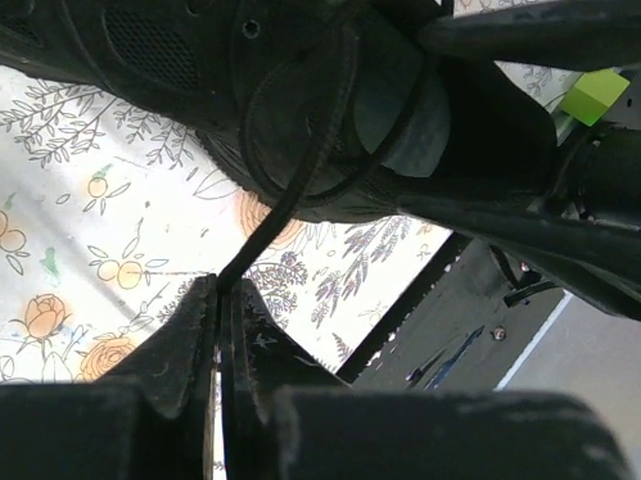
How much distance separates the camera from pixel 271,267, in centimeters? 27.9
What depth would a depth sensor at the camera report for pixel 230,131, in centimeters? 16.0
depth check: pixel 305,407 beyond pixel 470,252? (yes/no) no
I need the depth offset of pixel 9,282 relative to pixel 355,146, please. (in centimeters) 3.2
